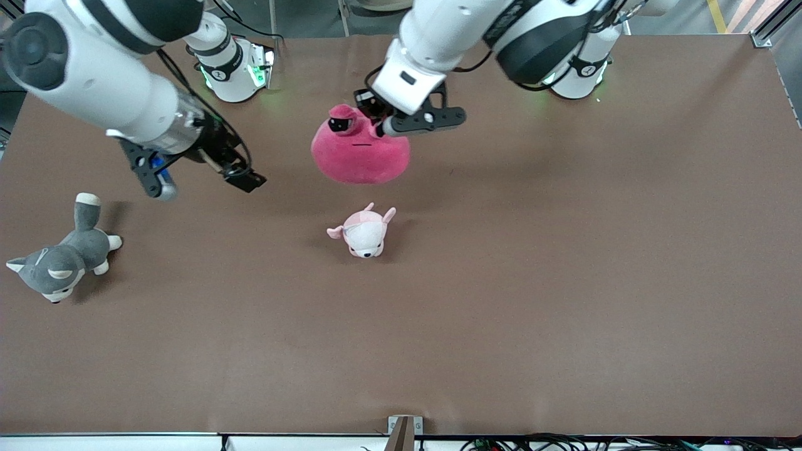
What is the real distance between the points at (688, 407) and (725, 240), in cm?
45.5
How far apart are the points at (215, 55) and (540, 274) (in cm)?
105.6
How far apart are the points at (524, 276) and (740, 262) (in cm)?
57.0
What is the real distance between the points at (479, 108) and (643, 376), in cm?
84.6
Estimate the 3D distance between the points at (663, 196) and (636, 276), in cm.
25.9
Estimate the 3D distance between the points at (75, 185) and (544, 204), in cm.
135.0
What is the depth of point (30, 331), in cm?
104.9
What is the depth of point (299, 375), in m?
1.012
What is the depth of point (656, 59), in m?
1.330
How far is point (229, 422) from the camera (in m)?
0.975
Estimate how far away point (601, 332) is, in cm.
102.8
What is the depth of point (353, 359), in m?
1.017
